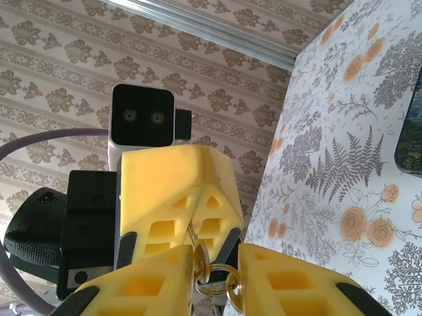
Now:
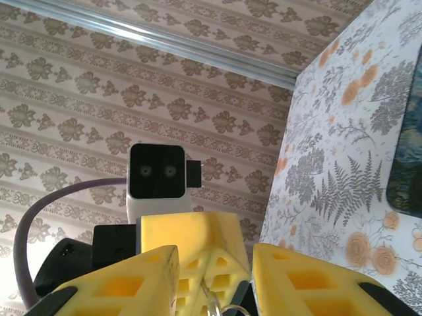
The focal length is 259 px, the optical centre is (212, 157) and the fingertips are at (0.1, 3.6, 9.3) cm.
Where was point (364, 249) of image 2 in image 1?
[359, 223]
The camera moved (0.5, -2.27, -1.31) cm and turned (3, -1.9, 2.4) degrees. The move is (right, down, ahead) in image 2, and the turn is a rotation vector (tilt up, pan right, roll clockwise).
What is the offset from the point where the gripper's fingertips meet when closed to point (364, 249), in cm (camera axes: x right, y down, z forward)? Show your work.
Match in image 1: (359, 223)
Lens distortion: small
Without the rotation = (359, 223) rotated by (-3, 1.9, -2.4) degrees = (376, 232)
Disparity in y = 232 - 249 = -17 px
Pixels from centre = 232 - 157 = 75 px
Depth = (focal length · move down - pixels from centre · move ahead) / disparity = (259 · (-2.27) - 75 · (-1.31)) / (-17) = (-587.93 - (-98.25)) / (-17) = -489.68 / (-17) = 28.8 cm
Right of the camera ≈ 17.1 cm
Down from the camera ≈ 10.3 cm
From the fingertips = (right, down, depth) - fingertips = (17.1, 10.3, 28.8) - (0.1, 3.6, 9.3) = (17.0, 6.7, 19.5) cm
Would the fingertips close on that exact spot? no
